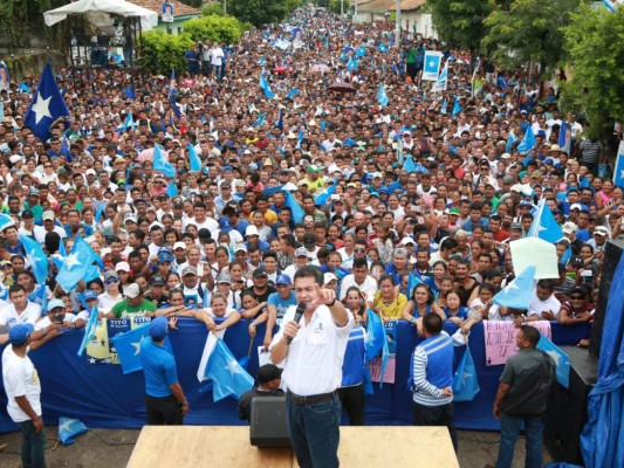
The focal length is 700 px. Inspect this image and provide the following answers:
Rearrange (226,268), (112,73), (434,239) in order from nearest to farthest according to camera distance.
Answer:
(226,268)
(434,239)
(112,73)

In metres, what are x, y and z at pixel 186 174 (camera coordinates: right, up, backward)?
(-2.22, 1.05, -12.32)

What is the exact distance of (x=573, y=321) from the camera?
6808mm

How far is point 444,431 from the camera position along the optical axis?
4887 mm

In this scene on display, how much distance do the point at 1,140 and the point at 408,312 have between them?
10.2 metres

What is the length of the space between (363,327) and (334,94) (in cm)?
1894

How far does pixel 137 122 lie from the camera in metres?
17.8

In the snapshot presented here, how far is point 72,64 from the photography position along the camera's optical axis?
2337 cm

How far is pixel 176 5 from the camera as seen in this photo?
44.5 metres

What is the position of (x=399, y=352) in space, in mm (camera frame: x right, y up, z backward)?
(878, -1188, -6957)

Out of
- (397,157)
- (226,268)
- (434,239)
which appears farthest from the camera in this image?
(397,157)

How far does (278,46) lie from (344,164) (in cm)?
2571

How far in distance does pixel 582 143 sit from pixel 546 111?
3408mm

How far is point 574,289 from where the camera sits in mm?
7215

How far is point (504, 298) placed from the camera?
264 inches

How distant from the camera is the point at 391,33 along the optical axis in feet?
165

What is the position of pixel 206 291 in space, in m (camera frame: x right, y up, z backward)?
(-1.20, -0.66, -7.94)

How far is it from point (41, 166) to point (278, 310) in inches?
285

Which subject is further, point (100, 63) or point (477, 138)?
point (100, 63)

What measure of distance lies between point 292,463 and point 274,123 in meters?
14.1

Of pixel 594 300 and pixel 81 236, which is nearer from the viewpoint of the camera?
pixel 594 300

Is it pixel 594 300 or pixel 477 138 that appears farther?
pixel 477 138

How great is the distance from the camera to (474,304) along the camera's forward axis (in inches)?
290
